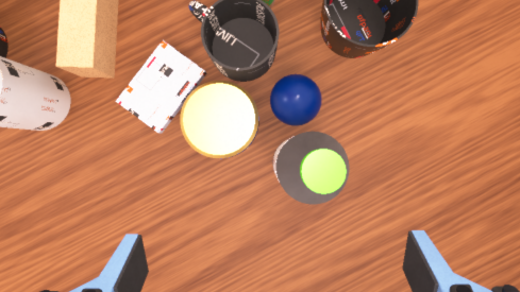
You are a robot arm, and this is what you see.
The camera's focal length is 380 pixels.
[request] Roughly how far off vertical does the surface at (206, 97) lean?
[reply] ~90°
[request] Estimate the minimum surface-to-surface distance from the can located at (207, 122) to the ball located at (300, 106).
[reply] ~1.5 centimetres
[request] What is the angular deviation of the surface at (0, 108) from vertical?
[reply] ~0°
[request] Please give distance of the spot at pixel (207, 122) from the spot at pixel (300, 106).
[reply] ~10.0 centimetres
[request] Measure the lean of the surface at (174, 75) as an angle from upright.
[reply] ~90°
